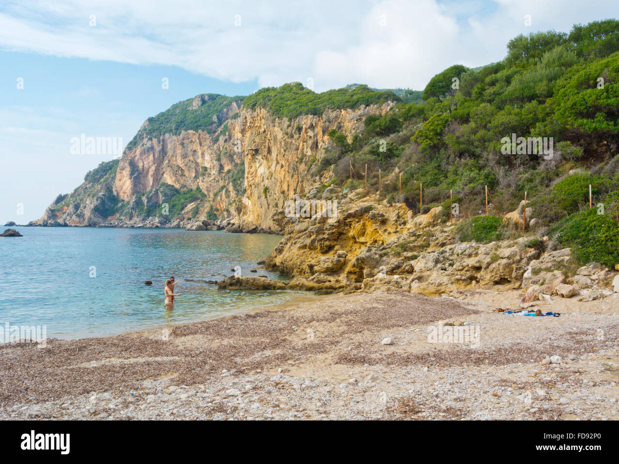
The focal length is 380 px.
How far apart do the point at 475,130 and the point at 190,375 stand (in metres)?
22.8

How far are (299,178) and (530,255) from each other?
57582 millimetres

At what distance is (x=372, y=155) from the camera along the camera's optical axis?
97.4ft

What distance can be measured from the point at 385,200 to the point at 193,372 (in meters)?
18.6

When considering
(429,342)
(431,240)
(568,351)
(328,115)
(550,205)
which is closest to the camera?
(568,351)

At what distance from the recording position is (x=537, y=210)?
53.7 feet

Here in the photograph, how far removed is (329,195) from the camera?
2768 cm

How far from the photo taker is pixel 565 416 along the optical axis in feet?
14.7

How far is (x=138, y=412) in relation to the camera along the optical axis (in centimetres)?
540

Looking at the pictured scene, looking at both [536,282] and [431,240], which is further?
[431,240]

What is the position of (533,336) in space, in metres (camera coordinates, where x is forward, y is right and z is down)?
(8.60, 5.02, 2.34)

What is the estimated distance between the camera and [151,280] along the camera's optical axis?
2394cm

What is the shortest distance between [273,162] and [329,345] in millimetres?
72203

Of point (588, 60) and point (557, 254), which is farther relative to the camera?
point (588, 60)

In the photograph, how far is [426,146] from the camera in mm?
25595

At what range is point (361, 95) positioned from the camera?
6609 cm

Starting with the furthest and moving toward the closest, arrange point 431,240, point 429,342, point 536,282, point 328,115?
point 328,115 → point 431,240 → point 536,282 → point 429,342

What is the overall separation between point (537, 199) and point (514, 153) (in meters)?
5.11

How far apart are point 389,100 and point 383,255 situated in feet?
155

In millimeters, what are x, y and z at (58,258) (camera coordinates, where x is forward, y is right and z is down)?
(36686, -23881, 2546)

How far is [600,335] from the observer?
8.28 m

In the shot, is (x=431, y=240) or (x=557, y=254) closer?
(x=557, y=254)

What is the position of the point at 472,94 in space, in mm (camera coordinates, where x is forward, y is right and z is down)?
(30870, 13074, -11018)
